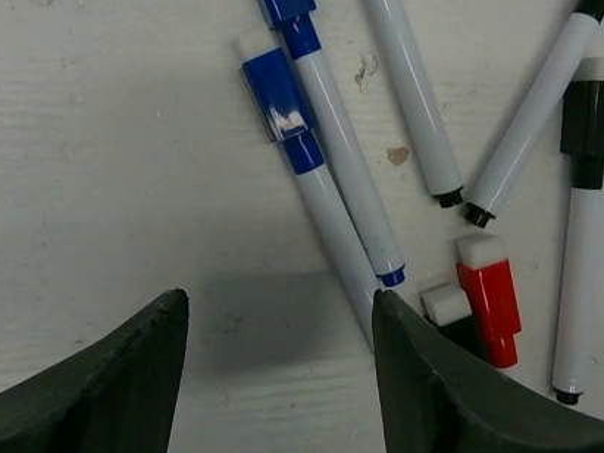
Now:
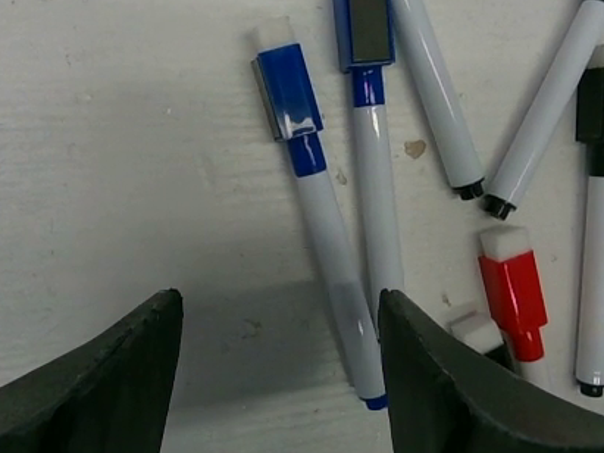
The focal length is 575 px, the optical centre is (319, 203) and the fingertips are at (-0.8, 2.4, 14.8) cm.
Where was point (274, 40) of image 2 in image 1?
[260, 48]
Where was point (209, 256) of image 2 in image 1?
[199, 251]
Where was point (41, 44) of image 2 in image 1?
[38, 48]
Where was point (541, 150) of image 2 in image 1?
[523, 161]
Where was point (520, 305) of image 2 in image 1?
[494, 312]
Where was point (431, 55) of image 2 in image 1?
[413, 66]
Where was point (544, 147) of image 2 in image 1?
[526, 158]
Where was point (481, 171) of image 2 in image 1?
[460, 180]
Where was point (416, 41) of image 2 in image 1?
[398, 53]
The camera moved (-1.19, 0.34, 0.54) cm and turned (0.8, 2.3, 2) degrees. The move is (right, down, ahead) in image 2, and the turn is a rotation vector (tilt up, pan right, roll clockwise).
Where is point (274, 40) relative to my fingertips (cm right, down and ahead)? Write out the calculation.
Match in image 1: (260, 48)
Lens distortion: small
Corrected for the turn = (260, 48) rotated by (-0.8, -2.3, -2) degrees = (232, 58)
Parallax in x = 232 - 274 = -42 px
Pixels from centre = 232 - 319 = -87 px
Depth = (focal length × move right - pixels from centre × move ahead) / parallax = (575 × (-1.19) - (-87) × 0.54) / (-42) = (-684.25 - (-46.98)) / (-42) = -637.27 / (-42) = 15.2 cm
Right of the camera = (x - centre x) × depth / focal length = (274 - 319) × 15.2 / 575 = -1.2 cm
Down from the camera = (y - centre y) × depth / focal length = (40 - 203) × 15.2 / 575 = -4.3 cm
Offset = (right, down, depth) - fingertips = (-1.2, -4.3, 15.2) - (-0.8, 2.4, 14.8) = (-0.4, -6.7, 0.4) cm
Between the fingers? no
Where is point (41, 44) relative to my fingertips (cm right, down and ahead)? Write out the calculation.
Match in image 1: (38, 48)
Lens distortion: small
Corrected for the turn = (38, 48) rotated by (-0.8, -2.3, -2) degrees = (5, 64)
Parallax in x = 5 - 41 = -36 px
Pixels from centre = 5 - 319 = -314 px
Depth = (focal length × move right - pixels from centre × move ahead) / parallax = (575 × (-1.19) - (-314) × 0.54) / (-36) = (-684.25 - (-169.56)) / (-36) = -514.69 / (-36) = 14.3 cm
Right of the camera = (x - centre x) × depth / focal length = (41 - 319) × 14.3 / 575 = -6.9 cm
Down from the camera = (y - centre y) × depth / focal length = (44 - 203) × 14.3 / 575 = -4.0 cm
Offset = (right, down, depth) - fingertips = (-6.9, -4.0, 14.3) - (-0.8, 2.4, 14.8) = (-6.1, -6.4, -0.5) cm
Between the fingers? no
